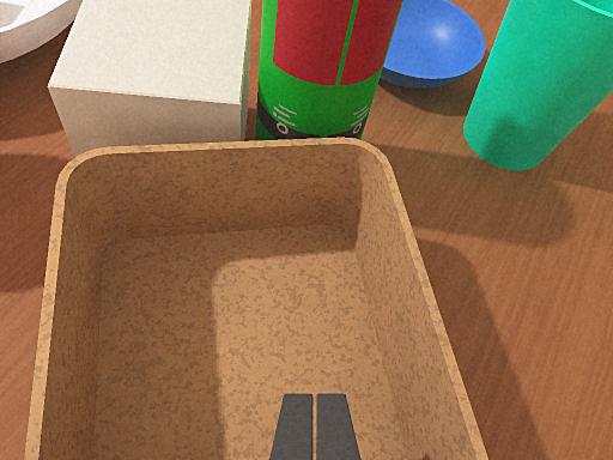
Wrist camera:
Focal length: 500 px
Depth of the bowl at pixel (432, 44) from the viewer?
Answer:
The z-distance from the camera to the bowl at pixel (432, 44) is 34.7 cm.
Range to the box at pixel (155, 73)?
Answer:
From the viewpoint of this photo, the box at pixel (155, 73) is 20.5 cm away.
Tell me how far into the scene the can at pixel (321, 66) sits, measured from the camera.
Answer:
From the viewpoint of this photo, the can at pixel (321, 66) is 18.9 cm away.
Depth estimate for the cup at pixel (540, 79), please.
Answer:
The image puts the cup at pixel (540, 79) at a depth of 24.1 cm.
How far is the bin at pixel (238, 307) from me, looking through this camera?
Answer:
The depth at the bin at pixel (238, 307) is 22.7 cm.
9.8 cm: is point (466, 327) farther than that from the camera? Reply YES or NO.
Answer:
YES.
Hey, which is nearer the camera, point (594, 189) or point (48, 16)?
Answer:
Of point (594, 189) and point (48, 16), the camera is closer to point (48, 16).
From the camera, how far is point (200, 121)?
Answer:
Relative to the camera, point (200, 121) sits at a depth of 21.0 cm.
